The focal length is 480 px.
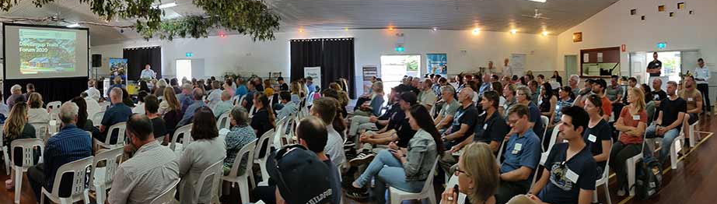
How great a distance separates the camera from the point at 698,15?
12355 millimetres

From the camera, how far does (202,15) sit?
14.0 metres

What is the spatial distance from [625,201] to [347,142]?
10.8ft

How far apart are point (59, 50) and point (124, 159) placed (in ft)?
34.1

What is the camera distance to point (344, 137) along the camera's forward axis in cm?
541

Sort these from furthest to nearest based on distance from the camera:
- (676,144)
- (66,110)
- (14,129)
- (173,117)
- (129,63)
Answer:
(129,63), (676,144), (173,117), (14,129), (66,110)

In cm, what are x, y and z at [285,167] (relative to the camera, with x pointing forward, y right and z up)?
(230, -34, -31)

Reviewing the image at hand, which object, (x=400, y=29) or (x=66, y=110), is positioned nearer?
(x=66, y=110)

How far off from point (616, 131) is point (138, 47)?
19.4 meters

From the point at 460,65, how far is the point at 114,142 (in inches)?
482

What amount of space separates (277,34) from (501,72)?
806 cm

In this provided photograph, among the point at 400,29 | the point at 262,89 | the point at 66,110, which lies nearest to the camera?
the point at 66,110

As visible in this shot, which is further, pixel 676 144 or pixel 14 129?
pixel 676 144

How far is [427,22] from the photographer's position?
15.0m

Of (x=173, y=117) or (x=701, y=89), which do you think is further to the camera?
(x=701, y=89)

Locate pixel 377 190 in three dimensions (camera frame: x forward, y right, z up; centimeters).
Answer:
(412, 17, -75)

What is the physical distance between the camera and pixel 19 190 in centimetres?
510

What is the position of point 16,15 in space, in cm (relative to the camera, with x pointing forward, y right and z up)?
(1399, -961, 244)

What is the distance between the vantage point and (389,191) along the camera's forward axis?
3730mm

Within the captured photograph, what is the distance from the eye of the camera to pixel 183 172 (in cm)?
364

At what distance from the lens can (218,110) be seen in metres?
6.66

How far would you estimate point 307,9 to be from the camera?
43.9 feet

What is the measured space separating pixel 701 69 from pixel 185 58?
54.8ft
